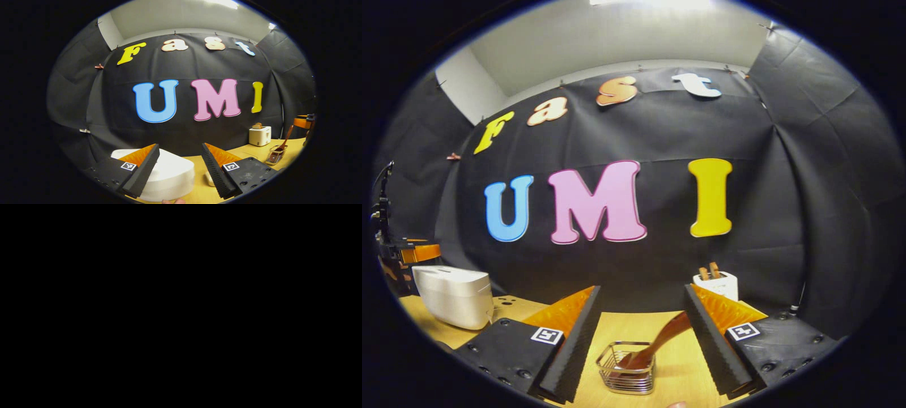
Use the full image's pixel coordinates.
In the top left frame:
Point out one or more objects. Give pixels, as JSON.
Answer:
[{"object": "toaster", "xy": [259, 135]}, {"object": "holder", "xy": [275, 155]}, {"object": "white rice cooker", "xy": [169, 175]}, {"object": "spoon", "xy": [285, 139]}]

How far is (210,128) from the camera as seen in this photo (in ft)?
1.889

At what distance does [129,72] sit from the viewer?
0.661 metres

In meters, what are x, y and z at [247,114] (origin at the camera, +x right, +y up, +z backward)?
(0.526, -0.093, -0.572)

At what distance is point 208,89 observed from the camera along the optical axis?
58.7 centimetres

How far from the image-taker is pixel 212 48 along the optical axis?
672mm

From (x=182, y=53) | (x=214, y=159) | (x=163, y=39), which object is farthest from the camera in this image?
(x=163, y=39)

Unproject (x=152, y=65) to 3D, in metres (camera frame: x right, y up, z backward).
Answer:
(-0.240, 0.369, -0.670)

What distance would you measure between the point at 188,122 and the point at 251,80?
0.660 m

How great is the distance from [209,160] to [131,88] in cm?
71.6

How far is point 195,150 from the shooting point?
57.0cm

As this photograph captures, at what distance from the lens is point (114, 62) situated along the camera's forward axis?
27.85 inches

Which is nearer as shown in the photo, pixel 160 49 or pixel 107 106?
pixel 107 106

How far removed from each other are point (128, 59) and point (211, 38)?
0.934 m

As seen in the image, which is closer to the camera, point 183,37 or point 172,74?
point 172,74

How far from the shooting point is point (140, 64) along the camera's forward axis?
680mm

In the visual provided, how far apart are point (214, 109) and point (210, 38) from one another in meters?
0.878

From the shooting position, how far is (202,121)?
579 mm
